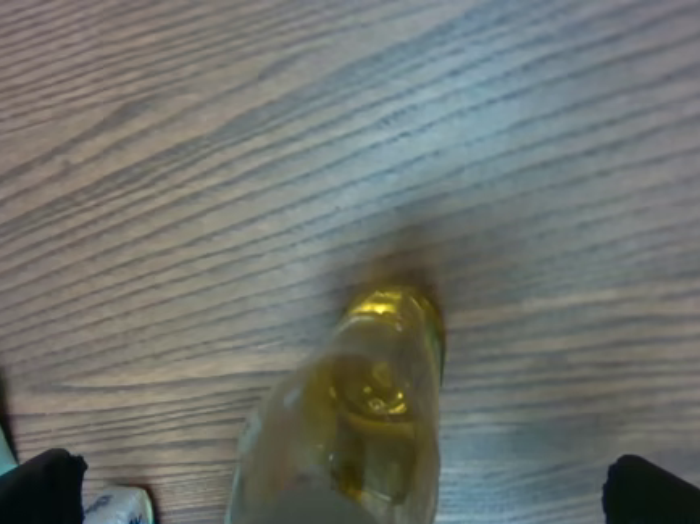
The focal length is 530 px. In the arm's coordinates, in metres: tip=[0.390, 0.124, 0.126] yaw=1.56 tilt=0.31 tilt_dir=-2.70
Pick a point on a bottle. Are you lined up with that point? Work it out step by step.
Bottle: at (331, 510)
Where the gripper would land: (355, 479)
Gap right in the image: about -0.002 m
Gap up in the image: about 0.002 m
Image right, in the arm's axes = (cos(yaw), sin(yaw)) = (cos(1.56), sin(1.56)) = (0.011, 1.000)
Image up, in the arm's axes = (-sin(yaw), cos(yaw)) = (-1.000, 0.011)
Move = gap right * image right + gap up * image up = -0.002 * (0.011, 1.000) + 0.002 * (-1.000, 0.011) = (-0.002, -0.002) m
Goal = tip + move = (0.390, 0.124) + (-0.002, -0.002) = (0.388, 0.122) m
Length of the move = sqrt((-0.002)^2 + (-0.002)^2) = 0.003 m
Lined up (within 0.02 m)? 0.003 < 0.02, so yes
